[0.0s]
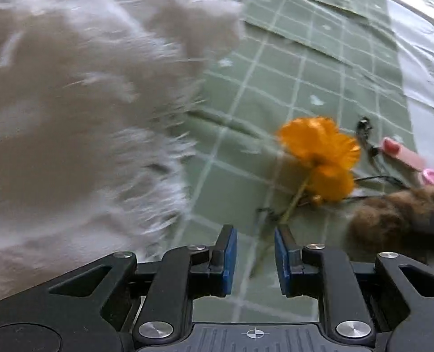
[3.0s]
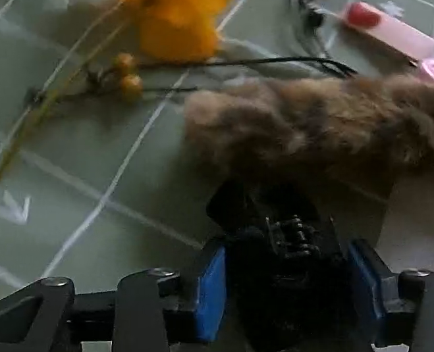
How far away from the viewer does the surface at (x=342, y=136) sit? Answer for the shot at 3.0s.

Looks like 16.4 cm.

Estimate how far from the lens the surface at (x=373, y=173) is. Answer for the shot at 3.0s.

19.1 cm, roughly.

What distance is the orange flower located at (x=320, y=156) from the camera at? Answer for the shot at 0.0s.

It's roughly 25.1 cm from the lens.

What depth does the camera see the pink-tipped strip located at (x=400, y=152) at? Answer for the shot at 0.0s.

It's 30.1 cm away.

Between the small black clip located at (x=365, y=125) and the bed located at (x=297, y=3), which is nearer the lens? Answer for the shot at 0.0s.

The small black clip is nearer the lens.

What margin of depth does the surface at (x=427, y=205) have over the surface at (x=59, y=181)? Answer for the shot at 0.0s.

My estimate is 5.6 cm.

